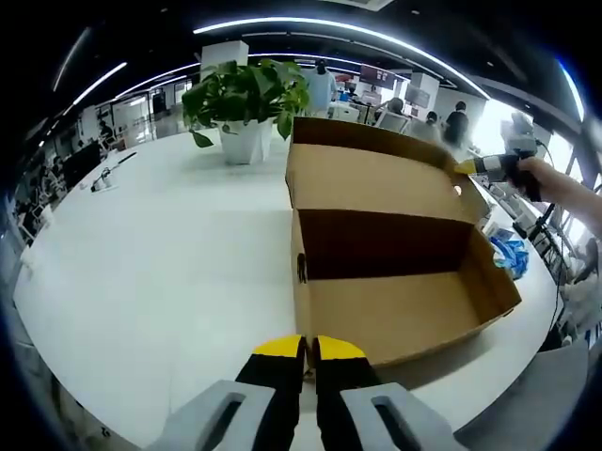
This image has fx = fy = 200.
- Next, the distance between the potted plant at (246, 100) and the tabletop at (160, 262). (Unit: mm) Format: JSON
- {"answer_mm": 349}
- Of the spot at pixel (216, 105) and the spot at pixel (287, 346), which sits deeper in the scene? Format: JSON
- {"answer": "spot at pixel (216, 105)"}
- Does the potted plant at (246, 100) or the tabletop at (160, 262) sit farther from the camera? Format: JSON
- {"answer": "potted plant"}
